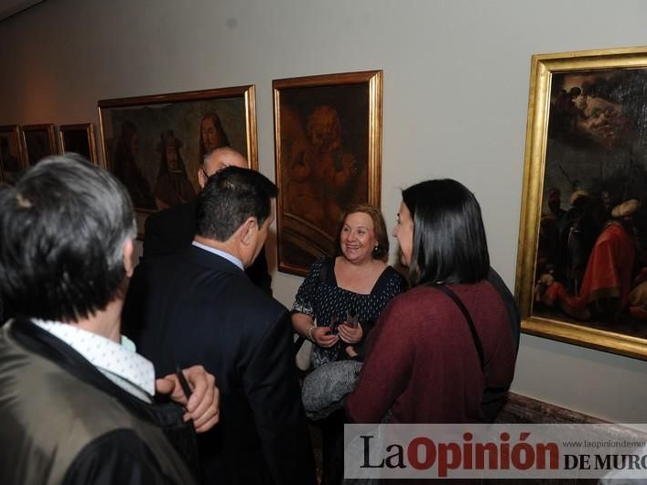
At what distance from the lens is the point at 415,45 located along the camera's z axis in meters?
2.96

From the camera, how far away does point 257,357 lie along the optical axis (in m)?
1.64

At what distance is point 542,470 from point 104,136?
215 inches

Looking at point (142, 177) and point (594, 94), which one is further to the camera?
point (142, 177)

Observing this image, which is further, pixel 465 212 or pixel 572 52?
pixel 572 52

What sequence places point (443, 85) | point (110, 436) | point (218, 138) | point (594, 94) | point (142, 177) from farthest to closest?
1. point (142, 177)
2. point (218, 138)
3. point (443, 85)
4. point (594, 94)
5. point (110, 436)

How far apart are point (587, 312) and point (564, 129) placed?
1012 mm

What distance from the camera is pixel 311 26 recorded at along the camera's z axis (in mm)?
3441

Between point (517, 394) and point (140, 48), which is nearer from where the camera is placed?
point (517, 394)

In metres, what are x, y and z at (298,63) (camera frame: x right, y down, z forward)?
(-0.19, -1.37, 3.56)

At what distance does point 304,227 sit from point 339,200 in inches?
17.5

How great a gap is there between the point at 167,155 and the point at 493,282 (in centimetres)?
368

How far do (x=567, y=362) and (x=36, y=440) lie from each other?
2.77 metres

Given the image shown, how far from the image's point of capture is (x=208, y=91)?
419 cm

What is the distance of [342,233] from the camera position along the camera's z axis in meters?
3.09

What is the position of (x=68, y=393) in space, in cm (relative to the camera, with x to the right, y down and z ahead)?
(-47, 27, 84)

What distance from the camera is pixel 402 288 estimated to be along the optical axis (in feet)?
9.79

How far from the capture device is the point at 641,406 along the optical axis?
2549 millimetres

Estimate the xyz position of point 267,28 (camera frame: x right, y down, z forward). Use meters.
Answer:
(-0.45, -1.71, 3.70)

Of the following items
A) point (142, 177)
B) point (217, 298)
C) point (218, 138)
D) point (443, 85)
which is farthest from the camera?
point (142, 177)

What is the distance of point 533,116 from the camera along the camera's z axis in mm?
2548

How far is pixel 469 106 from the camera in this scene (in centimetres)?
281

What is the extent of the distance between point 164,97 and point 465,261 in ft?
12.8
